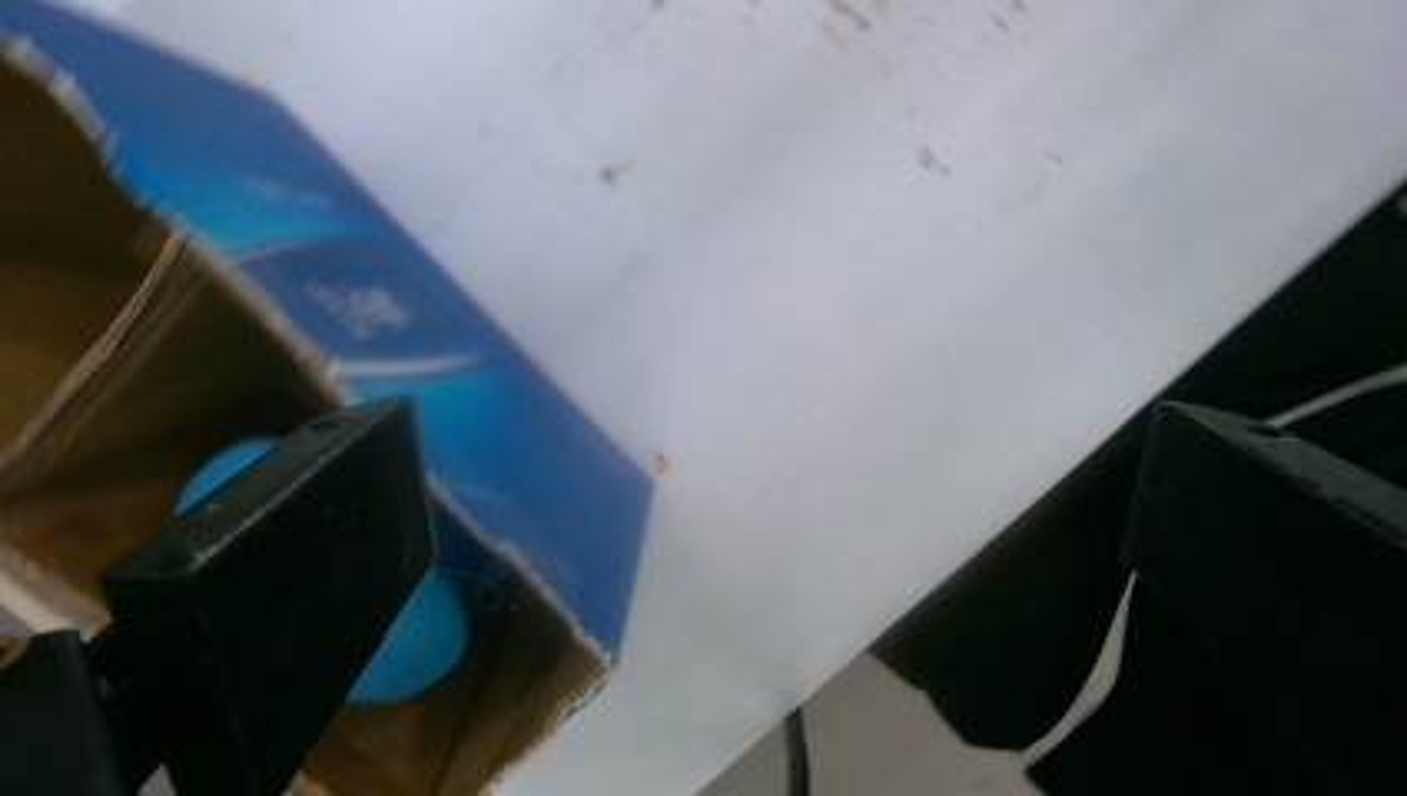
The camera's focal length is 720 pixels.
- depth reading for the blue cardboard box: 175 mm
